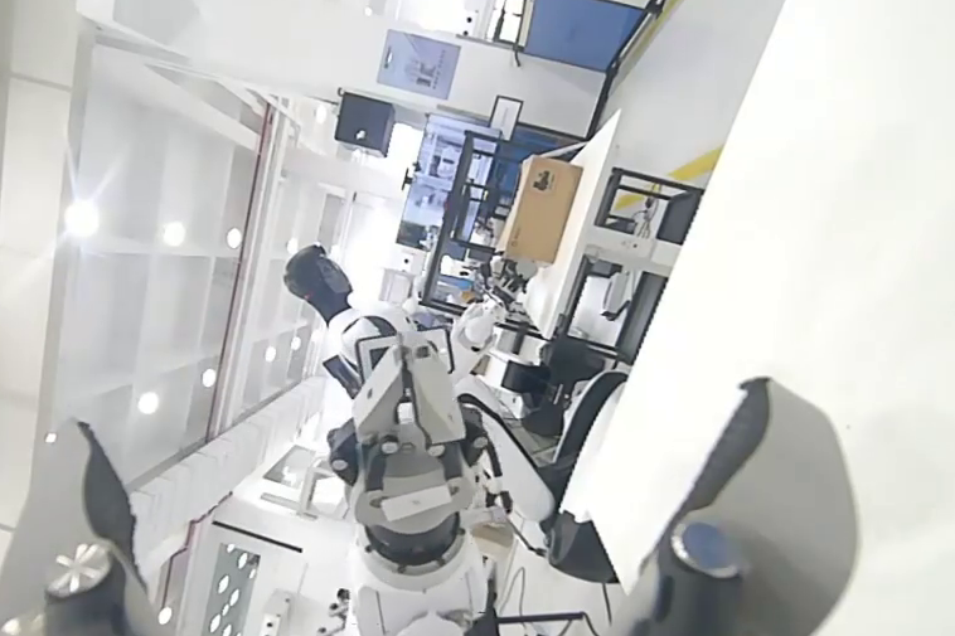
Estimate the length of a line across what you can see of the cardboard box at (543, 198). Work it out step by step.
Physical size ≈ 32.8 cm
Edge pixels: (526, 260), (555, 158)
Size in the image = √((555 - 526)² + (260 - 158)²) = 106 px
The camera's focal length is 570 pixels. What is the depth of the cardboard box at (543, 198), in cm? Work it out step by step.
Depth = focal length · physical size / size in the image = 570 · 32.8 / 106 = 176.4 cm
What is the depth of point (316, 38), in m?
3.845
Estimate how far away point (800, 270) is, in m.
0.343
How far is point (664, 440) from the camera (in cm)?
48.2
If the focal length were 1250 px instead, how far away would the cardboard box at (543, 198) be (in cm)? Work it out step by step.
Depth = focal length · physical size / size in the image = 1250 · 32.8 / 106 = 386.8 cm
